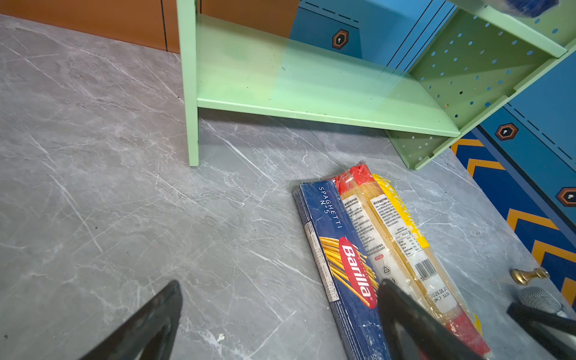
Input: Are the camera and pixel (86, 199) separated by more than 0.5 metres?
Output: No.
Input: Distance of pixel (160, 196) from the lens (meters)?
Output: Around 0.275 metres.
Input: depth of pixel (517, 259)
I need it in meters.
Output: Around 0.446 metres.
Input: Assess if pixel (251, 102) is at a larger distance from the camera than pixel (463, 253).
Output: No.
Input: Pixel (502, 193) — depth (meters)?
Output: Around 0.573 metres.
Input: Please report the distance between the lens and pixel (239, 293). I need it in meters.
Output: Around 0.245 metres.
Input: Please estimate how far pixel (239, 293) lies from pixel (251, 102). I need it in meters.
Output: Around 0.216 metres.
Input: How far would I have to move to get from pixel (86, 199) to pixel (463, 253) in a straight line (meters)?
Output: Around 0.635 metres.
